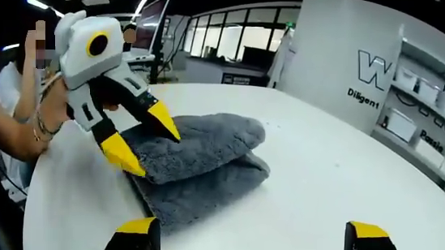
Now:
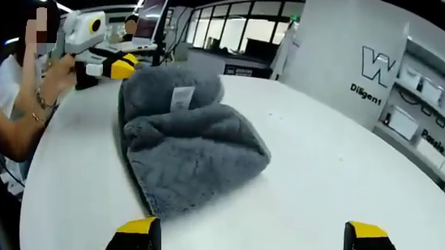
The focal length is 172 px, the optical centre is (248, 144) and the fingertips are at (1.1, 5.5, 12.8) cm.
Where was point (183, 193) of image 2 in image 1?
[187, 207]
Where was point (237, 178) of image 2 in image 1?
[239, 191]
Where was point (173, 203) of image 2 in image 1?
[178, 216]
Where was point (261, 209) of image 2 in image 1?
[262, 219]
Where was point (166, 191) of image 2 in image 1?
[171, 206]
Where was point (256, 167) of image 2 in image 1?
[256, 179]
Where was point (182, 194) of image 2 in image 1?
[187, 207]
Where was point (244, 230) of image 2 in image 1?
[246, 240]
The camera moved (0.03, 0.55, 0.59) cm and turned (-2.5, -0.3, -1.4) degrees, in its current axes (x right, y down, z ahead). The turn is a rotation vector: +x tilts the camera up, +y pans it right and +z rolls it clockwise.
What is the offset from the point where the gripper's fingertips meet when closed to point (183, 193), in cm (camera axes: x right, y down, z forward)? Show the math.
In image 1: (187, 207)
Lens distortion: small
Corrected for the turn = (187, 207) rotated by (2.5, 0.3, 1.4) degrees = (187, 197)
Shift in x = 187 - 183 = 4 px, too small to triangulate
Estimated depth ≈ 16.2 cm
Right of the camera ≈ -6.7 cm
Down from the camera ≈ 5.0 cm
From the fingertips = (right, down, depth) - fingertips = (-6.7, 5.0, 16.2) - (1.1, 5.5, 12.8) = (-7.8, -0.5, 3.4) cm
Is that point where the fingertips would close? no
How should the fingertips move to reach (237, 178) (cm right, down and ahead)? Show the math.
In image 1: (239, 191)
Lens distortion: small
Corrected for the turn = (239, 191) rotated by (2.5, 0.3, 1.4) degrees = (239, 183)
Shift in y = 183 - 178 = 5 px, too small to triangulate
Estimated depth ≈ 20.5 cm
Right of the camera = (x - centre x) * depth / focal length = (237 - 248) * 20.5 / 172 = -1.3 cm
Down from the camera = (y - centre y) * depth / focal length = (178 - 144) * 20.5 / 172 = 4.1 cm
From the fingertips = (right, down, depth) - fingertips = (-1.3, 4.1, 20.5) - (1.1, 5.5, 12.8) = (-2.4, -1.4, 7.7) cm
Is that point where the fingertips would close? no
